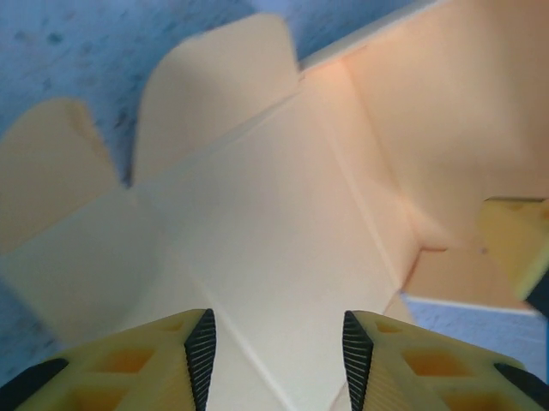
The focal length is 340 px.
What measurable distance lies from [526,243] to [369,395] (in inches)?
3.88

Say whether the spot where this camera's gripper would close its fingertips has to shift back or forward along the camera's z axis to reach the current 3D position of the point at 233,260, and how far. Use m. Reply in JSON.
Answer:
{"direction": "forward", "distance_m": 0.039}

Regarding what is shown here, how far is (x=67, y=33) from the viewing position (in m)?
0.101

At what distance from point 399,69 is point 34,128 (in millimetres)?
160

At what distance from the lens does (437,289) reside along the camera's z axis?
20.4cm

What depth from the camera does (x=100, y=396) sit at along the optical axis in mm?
57

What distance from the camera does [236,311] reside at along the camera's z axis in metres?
0.132

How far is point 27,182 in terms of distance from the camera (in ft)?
0.298

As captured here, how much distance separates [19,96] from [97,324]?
0.069 metres

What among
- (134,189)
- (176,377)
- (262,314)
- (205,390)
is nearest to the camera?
(176,377)

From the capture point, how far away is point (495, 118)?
0.155 metres

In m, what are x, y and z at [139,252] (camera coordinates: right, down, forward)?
(-0.044, 0.015, 0.109)

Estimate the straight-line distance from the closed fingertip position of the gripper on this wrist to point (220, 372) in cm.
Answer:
4.8

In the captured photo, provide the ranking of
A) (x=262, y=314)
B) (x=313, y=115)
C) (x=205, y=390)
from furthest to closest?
1. (x=313, y=115)
2. (x=262, y=314)
3. (x=205, y=390)

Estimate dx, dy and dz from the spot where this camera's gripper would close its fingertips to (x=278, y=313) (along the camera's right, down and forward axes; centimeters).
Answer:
(0.0, 1.3, 5.2)

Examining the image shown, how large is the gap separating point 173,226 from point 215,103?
0.165 ft

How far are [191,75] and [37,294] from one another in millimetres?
86

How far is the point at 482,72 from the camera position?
148 mm

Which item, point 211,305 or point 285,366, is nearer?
point 211,305

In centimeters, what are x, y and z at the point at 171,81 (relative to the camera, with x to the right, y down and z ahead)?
(-3.6, -4.3, 11.7)

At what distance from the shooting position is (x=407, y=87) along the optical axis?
17.3cm

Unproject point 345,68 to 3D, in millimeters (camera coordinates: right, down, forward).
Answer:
(40, -78, 188)

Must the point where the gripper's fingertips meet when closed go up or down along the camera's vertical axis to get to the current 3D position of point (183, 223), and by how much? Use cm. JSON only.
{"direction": "up", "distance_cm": 2.7}

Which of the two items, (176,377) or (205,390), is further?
(205,390)

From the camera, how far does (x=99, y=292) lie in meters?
0.100

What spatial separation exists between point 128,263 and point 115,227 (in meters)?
0.012

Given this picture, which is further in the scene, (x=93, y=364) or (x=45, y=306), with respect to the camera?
(x=45, y=306)
